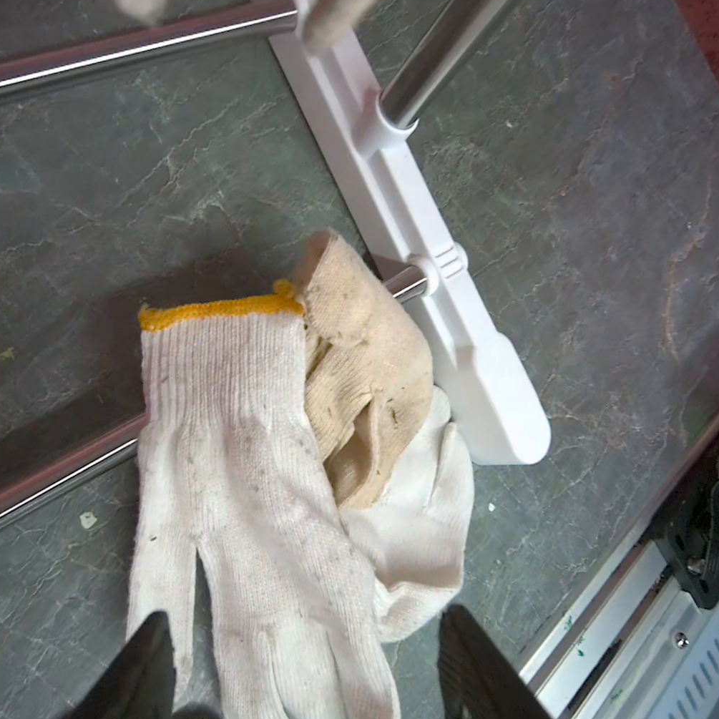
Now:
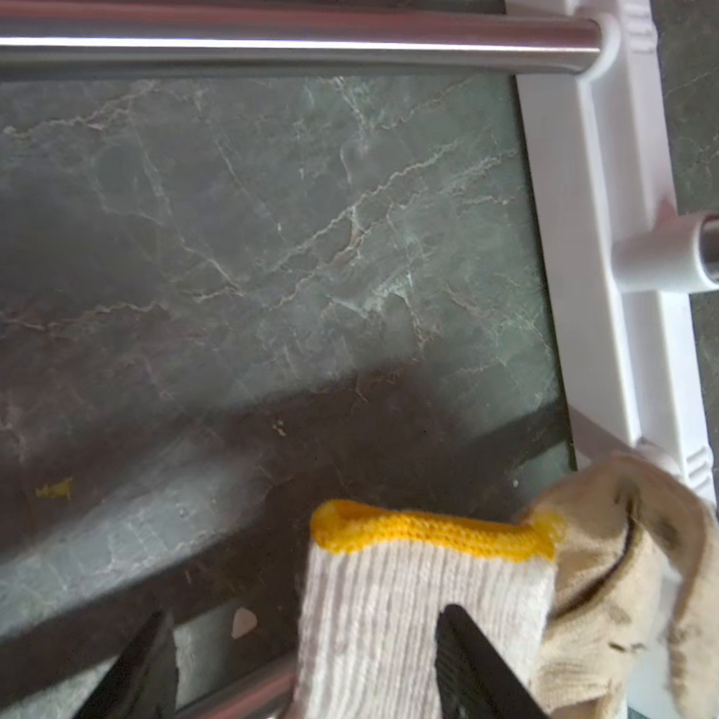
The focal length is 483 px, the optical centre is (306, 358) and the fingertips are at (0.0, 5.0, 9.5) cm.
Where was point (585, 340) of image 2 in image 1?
[361, 203]
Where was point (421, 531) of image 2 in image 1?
[205, 310]
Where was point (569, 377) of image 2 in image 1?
[364, 234]
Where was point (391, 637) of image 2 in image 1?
[197, 370]
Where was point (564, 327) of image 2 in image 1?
[350, 201]
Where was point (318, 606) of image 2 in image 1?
[149, 362]
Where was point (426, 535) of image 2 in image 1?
[208, 311]
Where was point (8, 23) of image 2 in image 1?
out of view
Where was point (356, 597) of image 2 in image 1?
[171, 353]
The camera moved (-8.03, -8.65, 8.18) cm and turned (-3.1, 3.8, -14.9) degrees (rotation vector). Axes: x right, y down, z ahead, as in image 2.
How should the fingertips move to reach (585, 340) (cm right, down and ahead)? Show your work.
Match in image 1: (361, 203)
Lens distortion: small
With the camera's turn undone = (361, 203) rotated by (3.1, -3.8, 14.9) degrees = (371, 191)
Parallax in x = 371 - 585 = -214 px
Pixels from centre = 371 - 306 = 65 px
Depth = (focal length · move right - pixels from centre · move ahead) / parallax = (483 · (-8.03) - 65 · 8.18) / (-214) = (-3878.49 - 531.7) / (-214) = -4410.19 / (-214) = 20.6 cm
Right of the camera = (x - centre x) · depth / focal length = (585 - 306) · 20.6 / 483 = 11.9 cm
Down from the camera = (y - centre y) · depth / focal length = (340 - 358) · 20.6 / 483 = -0.8 cm
From the fingertips = (right, down, depth) - fingertips = (11.9, -0.8, 20.6) - (0.0, 5.0, 9.5) = (11.9, -5.8, 11.1) cm
Between the fingers? no
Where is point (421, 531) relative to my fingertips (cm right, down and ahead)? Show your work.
Match in image 1: (205, 310)
Lens distortion: small
With the camera's turn undone = (205, 310) rotated by (3.1, -3.8, 14.9) degrees = (190, 254)
Parallax in y = 254 - 531 = -277 px
Pixels from centre = 254 - 358 = -104 px
Depth = (focal length · move down - pixels from centre · move ahead) / parallax = (483 · (-8.65) - (-104) · 8.18) / (-277) = (-4177.95 - (-850.72)) / (-277) = -3327.23 / (-277) = 12.0 cm
Right of the camera ≈ 2.9 cm
Down from the camera ≈ 4.0 cm
From the fingertips = (right, down, depth) - fingertips = (2.9, 4.0, 12.0) - (0.0, 5.0, 9.5) = (2.9, -1.0, 2.5) cm
Between the fingers? no
